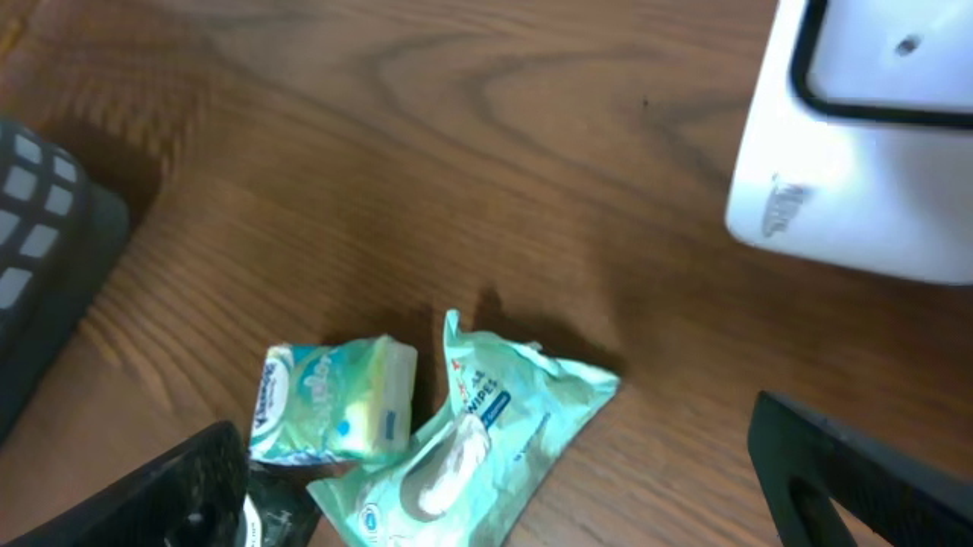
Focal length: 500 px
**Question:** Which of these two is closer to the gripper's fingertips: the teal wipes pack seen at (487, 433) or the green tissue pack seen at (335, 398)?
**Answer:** the teal wipes pack

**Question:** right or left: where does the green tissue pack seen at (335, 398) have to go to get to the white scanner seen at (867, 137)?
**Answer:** right

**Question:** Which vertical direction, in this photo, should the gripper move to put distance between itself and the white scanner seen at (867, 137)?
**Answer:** down

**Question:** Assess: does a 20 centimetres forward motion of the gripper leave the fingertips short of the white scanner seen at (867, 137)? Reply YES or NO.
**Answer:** NO

